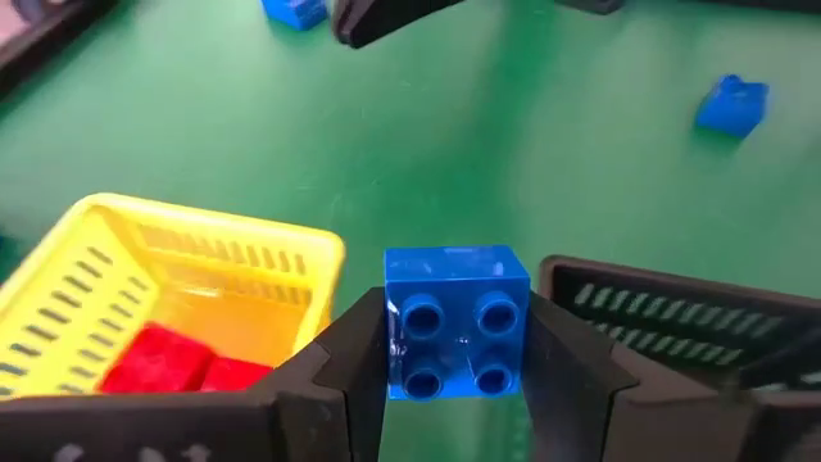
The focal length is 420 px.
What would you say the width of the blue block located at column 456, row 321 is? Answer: Around 3.0 centimeters, I'd say.
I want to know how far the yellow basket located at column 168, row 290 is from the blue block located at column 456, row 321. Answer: Approximately 17.1 centimeters.
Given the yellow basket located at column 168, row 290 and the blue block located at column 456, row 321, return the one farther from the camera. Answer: The yellow basket.
